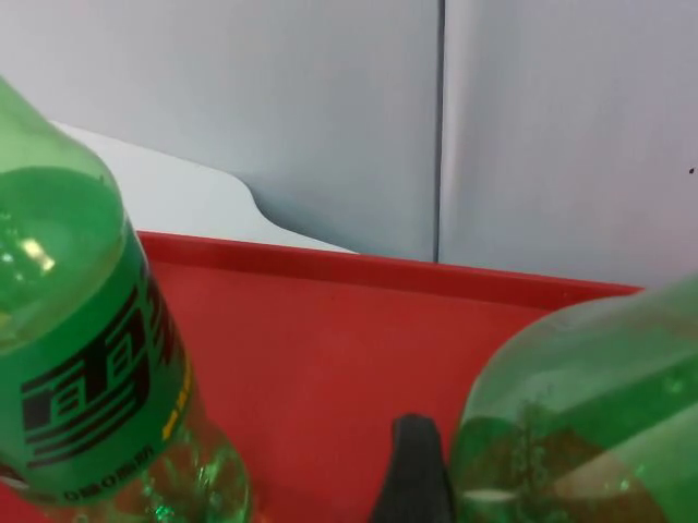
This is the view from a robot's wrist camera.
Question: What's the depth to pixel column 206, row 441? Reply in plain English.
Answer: Pixel column 206, row 441 lies at roughly 8.6 inches from the camera.

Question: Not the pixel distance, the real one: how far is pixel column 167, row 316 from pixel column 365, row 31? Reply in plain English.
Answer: The estimated distance from pixel column 365, row 31 to pixel column 167, row 316 is 7.0 inches.

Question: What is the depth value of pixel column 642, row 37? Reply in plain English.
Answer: From where the picture was taken, pixel column 642, row 37 is about 9.3 inches away.

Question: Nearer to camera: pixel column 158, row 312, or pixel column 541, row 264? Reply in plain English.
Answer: From the camera's viewpoint, the closer of pixel column 158, row 312 and pixel column 541, row 264 is pixel column 158, row 312.

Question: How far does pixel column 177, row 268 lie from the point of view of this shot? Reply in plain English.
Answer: Looking through the camera, pixel column 177, row 268 is about 14.5 inches away.

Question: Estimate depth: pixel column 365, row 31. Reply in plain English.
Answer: Pixel column 365, row 31 is at a depth of 11.6 inches.

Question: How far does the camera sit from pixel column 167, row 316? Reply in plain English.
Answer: Seen from the camera, pixel column 167, row 316 lies at a depth of 6.9 inches.

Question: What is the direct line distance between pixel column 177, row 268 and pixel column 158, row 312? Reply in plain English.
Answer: distance from pixel column 177, row 268 to pixel column 158, row 312 is roughly 8.2 inches

